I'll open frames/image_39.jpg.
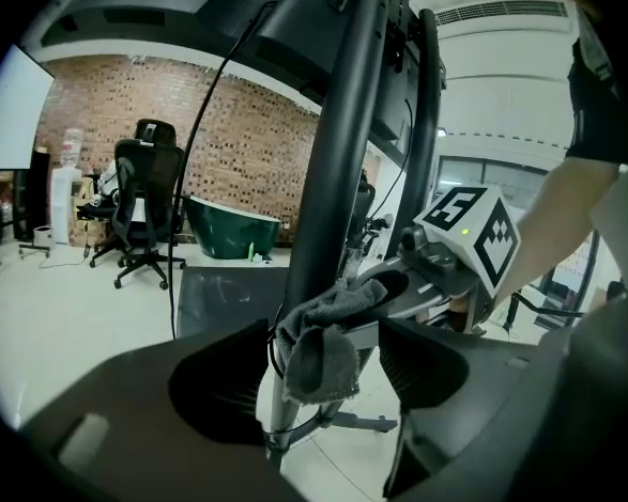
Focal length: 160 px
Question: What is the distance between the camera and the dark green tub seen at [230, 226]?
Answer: Approx. 1.69 meters

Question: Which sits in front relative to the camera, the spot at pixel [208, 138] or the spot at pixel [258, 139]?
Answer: The spot at pixel [208, 138]

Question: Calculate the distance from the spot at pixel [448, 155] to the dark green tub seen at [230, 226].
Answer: Approx. 4.32 meters

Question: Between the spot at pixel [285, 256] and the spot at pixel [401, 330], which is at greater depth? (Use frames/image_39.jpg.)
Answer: The spot at pixel [285, 256]

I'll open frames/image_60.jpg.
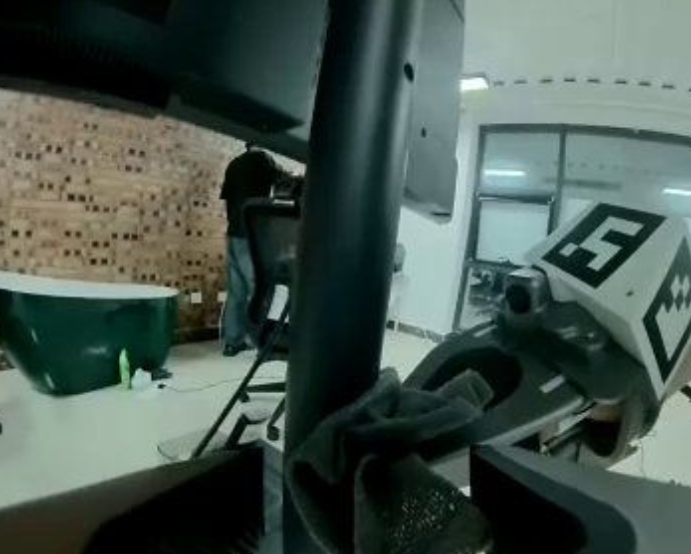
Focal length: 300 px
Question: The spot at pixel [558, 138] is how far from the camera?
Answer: Approx. 2.82 meters

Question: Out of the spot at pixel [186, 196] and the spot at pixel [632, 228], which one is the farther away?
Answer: The spot at pixel [186, 196]

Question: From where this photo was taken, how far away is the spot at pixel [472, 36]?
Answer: Approx. 2.13 meters

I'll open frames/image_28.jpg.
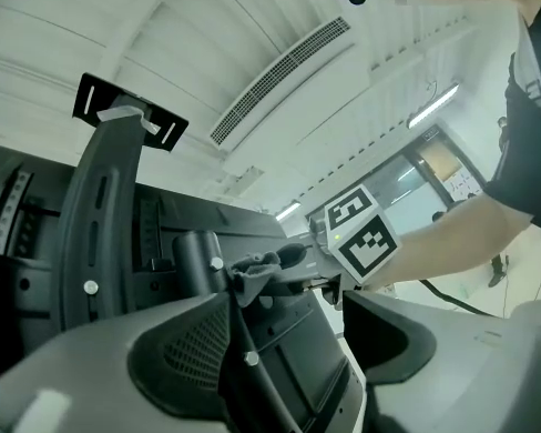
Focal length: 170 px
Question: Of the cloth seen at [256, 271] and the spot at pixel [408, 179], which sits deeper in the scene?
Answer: The spot at pixel [408, 179]

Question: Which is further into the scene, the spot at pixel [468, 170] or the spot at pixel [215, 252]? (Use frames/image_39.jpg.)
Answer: The spot at pixel [468, 170]

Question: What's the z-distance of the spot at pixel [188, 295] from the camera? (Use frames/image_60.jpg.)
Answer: Approx. 2.42 meters

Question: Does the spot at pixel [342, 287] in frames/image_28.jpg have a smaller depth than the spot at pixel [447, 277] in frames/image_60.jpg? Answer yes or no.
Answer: Yes

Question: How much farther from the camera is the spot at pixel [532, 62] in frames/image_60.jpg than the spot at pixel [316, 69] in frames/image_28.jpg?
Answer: 1.25 meters

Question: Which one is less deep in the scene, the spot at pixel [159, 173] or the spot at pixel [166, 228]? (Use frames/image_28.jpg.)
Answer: The spot at pixel [166, 228]

